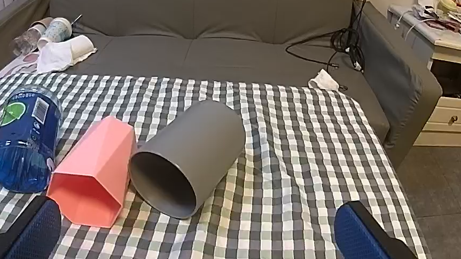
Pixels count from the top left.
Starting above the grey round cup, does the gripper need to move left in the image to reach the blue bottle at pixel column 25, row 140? yes
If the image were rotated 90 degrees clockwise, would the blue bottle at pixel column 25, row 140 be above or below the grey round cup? above
